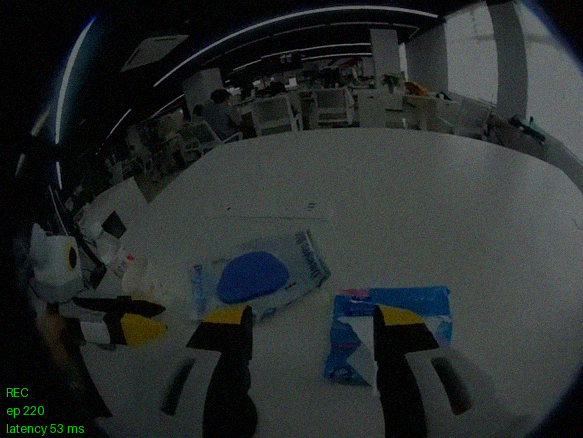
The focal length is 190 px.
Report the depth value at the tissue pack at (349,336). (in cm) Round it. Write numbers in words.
fifteen centimetres
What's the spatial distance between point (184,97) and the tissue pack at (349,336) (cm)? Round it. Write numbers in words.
five hundred seventy centimetres
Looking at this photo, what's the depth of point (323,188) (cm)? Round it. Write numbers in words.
forty-three centimetres
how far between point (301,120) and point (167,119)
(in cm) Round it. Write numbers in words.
three hundred seventy-two centimetres
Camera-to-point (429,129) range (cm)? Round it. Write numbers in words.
two hundred forty-one centimetres
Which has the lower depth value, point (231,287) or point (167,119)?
point (231,287)
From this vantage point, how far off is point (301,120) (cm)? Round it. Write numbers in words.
two hundred forty-three centimetres
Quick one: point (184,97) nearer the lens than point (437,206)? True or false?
false
